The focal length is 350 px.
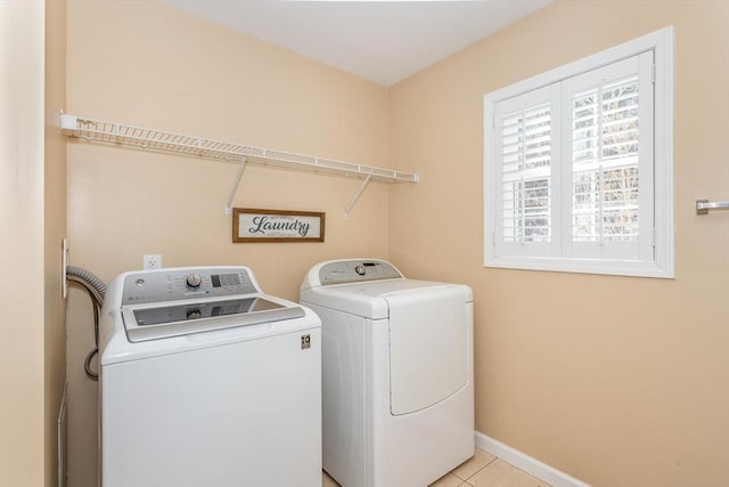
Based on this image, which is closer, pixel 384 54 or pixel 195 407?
pixel 195 407

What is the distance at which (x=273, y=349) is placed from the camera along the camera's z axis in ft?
4.03

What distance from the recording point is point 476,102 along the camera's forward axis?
2072 millimetres

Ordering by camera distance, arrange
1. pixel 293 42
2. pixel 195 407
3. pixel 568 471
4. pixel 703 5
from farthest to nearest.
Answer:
pixel 293 42, pixel 568 471, pixel 703 5, pixel 195 407

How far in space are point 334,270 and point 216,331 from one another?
3.15 feet

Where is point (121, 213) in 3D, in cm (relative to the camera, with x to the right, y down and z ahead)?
(-114, -14, 161)

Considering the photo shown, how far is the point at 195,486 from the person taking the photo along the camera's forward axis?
3.50 ft

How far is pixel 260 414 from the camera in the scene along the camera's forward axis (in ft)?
3.92

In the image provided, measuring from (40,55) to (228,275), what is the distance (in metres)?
1.04

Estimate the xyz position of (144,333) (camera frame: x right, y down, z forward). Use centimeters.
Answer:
(-67, 27, 105)

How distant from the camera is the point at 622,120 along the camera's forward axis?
150cm

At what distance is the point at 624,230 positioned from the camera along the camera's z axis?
150cm

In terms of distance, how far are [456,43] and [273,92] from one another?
3.75ft

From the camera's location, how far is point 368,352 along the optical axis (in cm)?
153

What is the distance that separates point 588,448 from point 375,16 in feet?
7.83

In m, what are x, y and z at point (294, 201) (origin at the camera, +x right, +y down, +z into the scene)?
(-0.44, -0.26, 2.17)

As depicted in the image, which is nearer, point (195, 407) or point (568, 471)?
point (195, 407)

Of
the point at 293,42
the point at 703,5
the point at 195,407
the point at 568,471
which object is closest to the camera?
the point at 195,407

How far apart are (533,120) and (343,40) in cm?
119

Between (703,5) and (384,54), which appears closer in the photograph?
(703,5)

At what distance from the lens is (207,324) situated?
117 centimetres

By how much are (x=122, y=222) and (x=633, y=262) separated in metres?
2.28

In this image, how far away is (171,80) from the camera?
1746mm
